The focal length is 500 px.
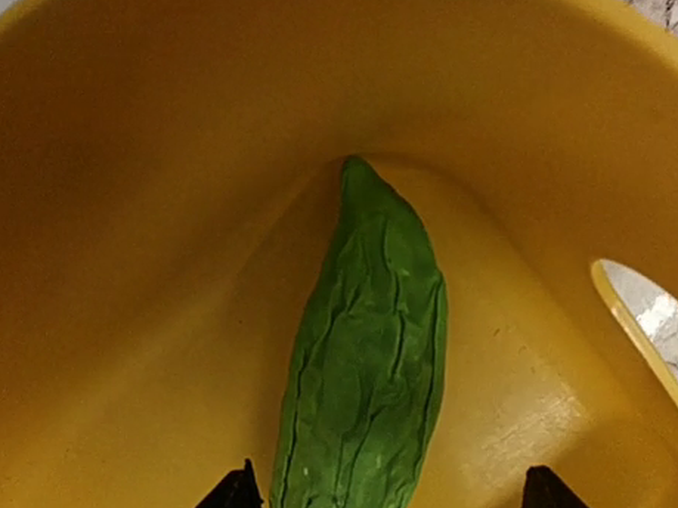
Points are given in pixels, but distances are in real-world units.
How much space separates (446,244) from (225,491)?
0.089m

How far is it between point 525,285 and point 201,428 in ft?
0.386

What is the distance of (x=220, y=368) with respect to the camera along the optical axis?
6.23 inches

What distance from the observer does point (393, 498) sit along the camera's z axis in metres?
0.118

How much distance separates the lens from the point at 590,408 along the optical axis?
142mm

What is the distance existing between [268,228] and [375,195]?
1.64 inches

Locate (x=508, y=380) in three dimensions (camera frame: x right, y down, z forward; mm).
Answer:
(52, 40, 145)

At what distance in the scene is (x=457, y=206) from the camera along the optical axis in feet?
0.436

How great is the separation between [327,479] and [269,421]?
48 millimetres

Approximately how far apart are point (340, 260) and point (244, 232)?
0.040 metres

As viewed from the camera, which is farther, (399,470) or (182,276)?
(182,276)

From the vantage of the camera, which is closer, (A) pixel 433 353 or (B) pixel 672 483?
(A) pixel 433 353

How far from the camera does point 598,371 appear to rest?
0.138 metres

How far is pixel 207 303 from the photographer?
0.154 metres

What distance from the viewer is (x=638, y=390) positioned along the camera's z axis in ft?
0.439

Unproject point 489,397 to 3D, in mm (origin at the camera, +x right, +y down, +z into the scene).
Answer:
(47, 46, 147)

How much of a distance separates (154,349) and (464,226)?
108mm

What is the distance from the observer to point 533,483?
8.3cm

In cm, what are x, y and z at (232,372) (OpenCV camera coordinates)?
(-3.5, 3.9, 15.8)

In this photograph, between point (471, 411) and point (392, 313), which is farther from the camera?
point (471, 411)

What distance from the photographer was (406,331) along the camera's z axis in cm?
11.0
